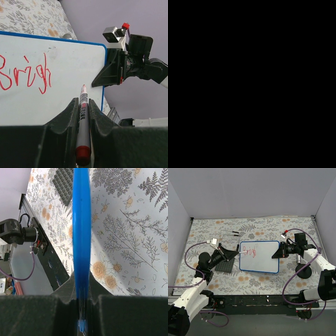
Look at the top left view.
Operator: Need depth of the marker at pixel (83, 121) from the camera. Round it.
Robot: 11 centimeters
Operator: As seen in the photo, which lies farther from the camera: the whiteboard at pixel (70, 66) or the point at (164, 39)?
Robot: the point at (164, 39)
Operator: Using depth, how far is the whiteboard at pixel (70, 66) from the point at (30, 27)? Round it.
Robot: 28 centimeters
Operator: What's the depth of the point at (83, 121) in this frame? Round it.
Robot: 11 centimeters
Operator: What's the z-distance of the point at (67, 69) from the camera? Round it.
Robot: 31 centimeters
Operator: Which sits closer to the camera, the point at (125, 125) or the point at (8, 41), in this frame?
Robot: the point at (8, 41)
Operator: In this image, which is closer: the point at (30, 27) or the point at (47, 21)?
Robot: the point at (30, 27)
